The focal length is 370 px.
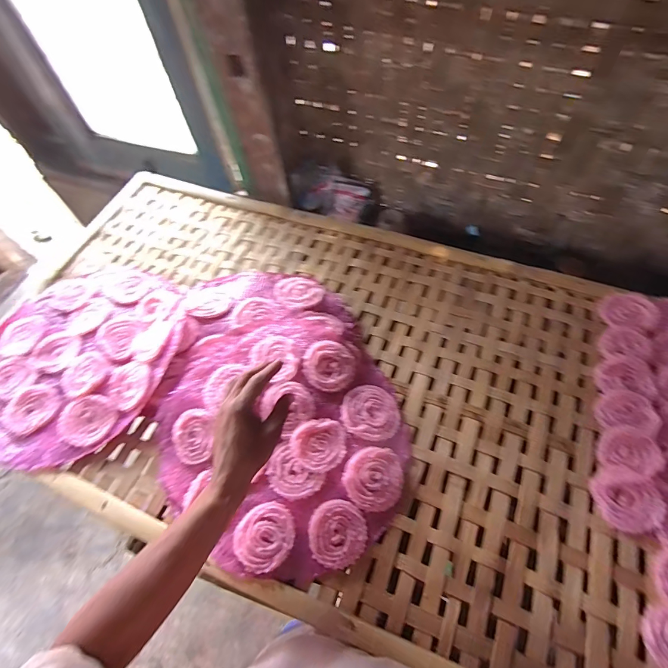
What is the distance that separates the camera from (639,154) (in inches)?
22.97

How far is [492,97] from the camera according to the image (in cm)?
60.8

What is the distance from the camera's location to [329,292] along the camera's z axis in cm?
64.7

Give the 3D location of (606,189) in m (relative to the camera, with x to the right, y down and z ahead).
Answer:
(0.484, -0.254, 0.649)

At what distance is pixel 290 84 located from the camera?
739 mm

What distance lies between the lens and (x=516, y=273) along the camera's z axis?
637mm

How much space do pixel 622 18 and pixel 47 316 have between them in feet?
3.082

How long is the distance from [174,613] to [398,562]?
1.039 m

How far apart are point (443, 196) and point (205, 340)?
0.565 meters

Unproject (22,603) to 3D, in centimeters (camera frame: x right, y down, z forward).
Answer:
(-94.2, 82.2, 113.2)

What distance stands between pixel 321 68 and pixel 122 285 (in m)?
0.529

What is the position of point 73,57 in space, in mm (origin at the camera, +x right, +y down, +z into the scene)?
(-567, -602, 862)

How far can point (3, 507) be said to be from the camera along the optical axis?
1307 mm

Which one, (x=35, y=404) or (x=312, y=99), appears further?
(x=312, y=99)

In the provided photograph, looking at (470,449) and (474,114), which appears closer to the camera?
(470,449)

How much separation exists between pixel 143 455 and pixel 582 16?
836 mm

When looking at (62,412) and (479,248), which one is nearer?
(62,412)

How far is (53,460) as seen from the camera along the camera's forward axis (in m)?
0.528

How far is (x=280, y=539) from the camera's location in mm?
448

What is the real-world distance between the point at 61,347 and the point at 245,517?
417mm

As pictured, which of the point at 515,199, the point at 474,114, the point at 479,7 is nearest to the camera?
the point at 479,7

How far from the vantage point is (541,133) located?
62.2 cm

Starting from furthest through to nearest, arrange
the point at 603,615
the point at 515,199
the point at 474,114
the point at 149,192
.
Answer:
the point at 149,192 → the point at 515,199 → the point at 474,114 → the point at 603,615
